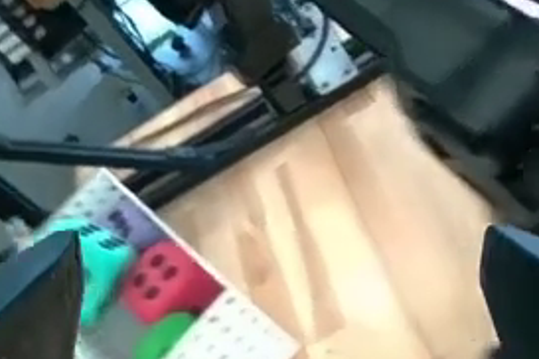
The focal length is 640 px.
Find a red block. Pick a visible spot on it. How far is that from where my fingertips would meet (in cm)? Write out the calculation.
Where the fingertips would meet: pixel (296, 268), depth ~ 10.9 cm
Red block: pixel (170, 287), depth ~ 60.0 cm
Forward = object depth - fingertip depth = 60.0 - 10.9 = 49.1 cm
Right of the fingertips ~ -6.9 cm
Down from the fingertips ~ 10.1 cm
Distance = sqrt(forward**2 + right**2 + down**2) = sqrt(49.1**2 + (-6.9)**2 + 10.1**2) = 50.6 cm
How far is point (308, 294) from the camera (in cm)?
63.1
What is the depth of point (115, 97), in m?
2.690
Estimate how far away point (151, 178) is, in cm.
85.6
